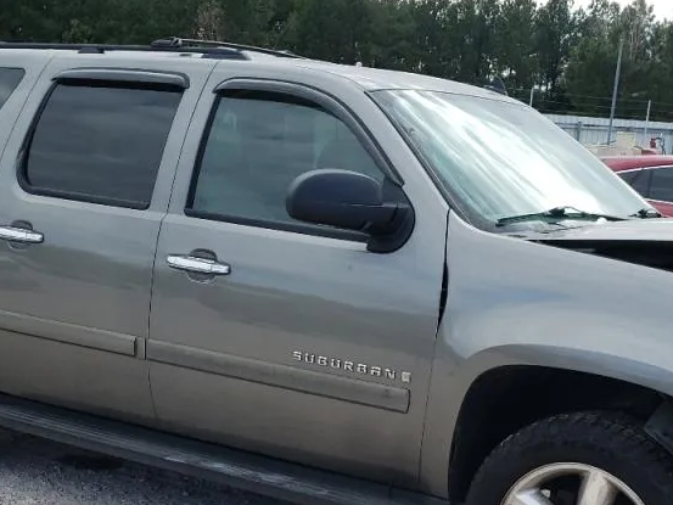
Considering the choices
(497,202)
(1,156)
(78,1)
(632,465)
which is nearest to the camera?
(632,465)

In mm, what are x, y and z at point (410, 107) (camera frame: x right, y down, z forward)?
(266, -511, 4384)

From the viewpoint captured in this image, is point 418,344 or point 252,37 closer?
point 418,344

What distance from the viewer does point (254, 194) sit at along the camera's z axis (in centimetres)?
439

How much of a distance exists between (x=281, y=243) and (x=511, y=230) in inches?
31.3

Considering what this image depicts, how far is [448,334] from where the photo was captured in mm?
3812

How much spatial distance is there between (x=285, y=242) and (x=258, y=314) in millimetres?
263

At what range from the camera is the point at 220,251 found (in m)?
4.32

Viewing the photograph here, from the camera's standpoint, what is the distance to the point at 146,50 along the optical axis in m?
5.09

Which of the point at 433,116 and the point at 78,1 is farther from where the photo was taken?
the point at 78,1

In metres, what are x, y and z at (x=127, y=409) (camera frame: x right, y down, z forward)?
(-0.80, 0.60, 4.67)

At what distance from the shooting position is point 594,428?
3.55m

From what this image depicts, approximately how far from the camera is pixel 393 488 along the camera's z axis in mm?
4049

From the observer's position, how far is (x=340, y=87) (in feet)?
14.2

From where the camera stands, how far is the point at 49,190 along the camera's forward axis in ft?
16.1

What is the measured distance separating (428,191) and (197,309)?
96cm

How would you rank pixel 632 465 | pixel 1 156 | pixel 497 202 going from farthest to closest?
pixel 1 156
pixel 497 202
pixel 632 465

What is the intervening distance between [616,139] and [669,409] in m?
31.2

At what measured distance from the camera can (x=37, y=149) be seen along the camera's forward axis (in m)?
5.01

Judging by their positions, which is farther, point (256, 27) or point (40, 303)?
point (256, 27)

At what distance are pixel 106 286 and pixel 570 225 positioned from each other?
1.73 m

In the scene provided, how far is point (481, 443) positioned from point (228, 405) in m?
0.93

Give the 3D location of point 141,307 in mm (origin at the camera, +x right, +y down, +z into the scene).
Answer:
(-717, 204, 4509)
